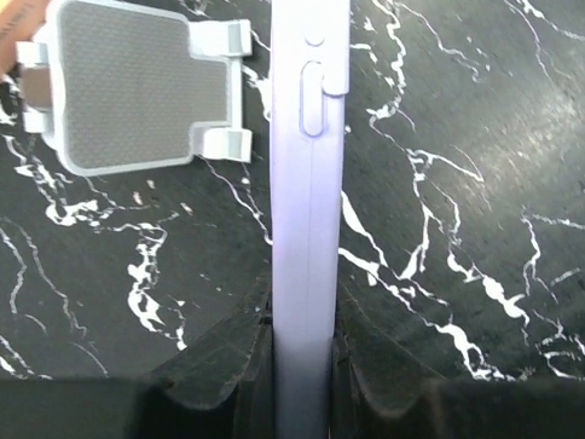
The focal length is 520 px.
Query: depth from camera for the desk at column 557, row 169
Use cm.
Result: Somewhere near 26.3 cm.
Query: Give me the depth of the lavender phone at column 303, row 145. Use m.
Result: Maybe 0.085 m.
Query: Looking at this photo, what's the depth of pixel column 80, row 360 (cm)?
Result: Roughly 32.6 cm from the viewpoint.
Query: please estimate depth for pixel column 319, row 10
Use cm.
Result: Pixel column 319, row 10 sits about 7.6 cm away.
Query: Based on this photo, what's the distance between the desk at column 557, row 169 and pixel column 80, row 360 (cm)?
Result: It's about 29.7 cm.
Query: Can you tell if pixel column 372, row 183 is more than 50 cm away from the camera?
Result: No
